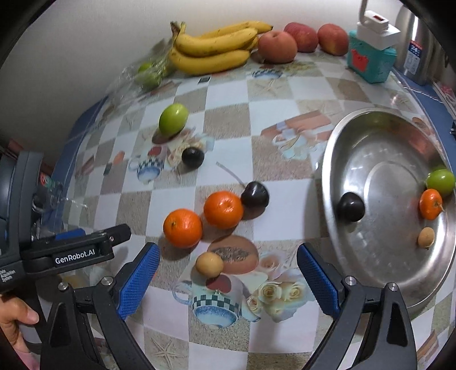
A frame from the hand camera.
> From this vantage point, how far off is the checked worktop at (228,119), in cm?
approx. 22.4 cm
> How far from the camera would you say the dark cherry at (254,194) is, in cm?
approx. 16.1 cm
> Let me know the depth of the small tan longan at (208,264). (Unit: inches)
approx. 5.9 in
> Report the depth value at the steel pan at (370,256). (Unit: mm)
approx. 125 mm
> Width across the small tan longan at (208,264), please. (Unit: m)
approx. 0.026 m
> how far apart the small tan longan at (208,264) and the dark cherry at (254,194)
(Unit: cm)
approx. 7.8 cm
